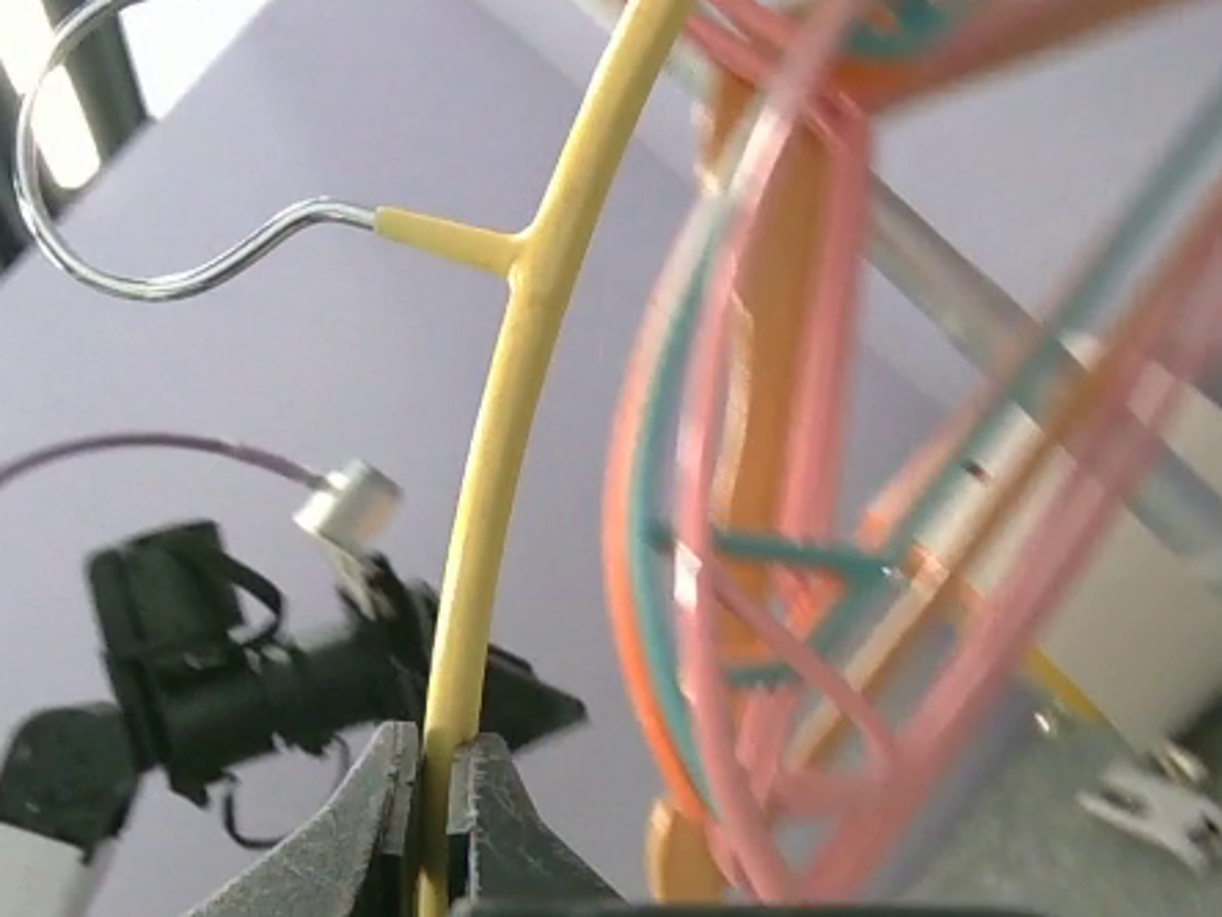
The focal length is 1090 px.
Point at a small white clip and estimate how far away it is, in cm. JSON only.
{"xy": [1151, 808], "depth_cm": 65.6}
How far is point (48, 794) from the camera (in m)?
0.524
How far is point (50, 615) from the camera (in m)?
0.846
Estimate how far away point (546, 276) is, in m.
0.135
